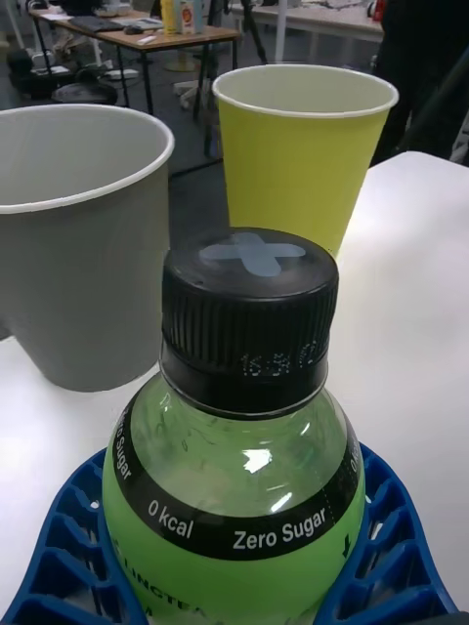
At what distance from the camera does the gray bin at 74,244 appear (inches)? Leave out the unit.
10.5
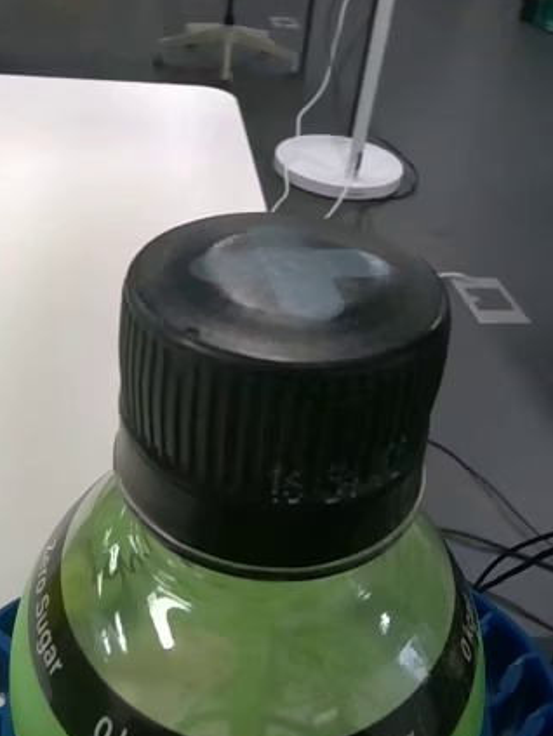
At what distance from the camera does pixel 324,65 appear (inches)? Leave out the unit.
134.0
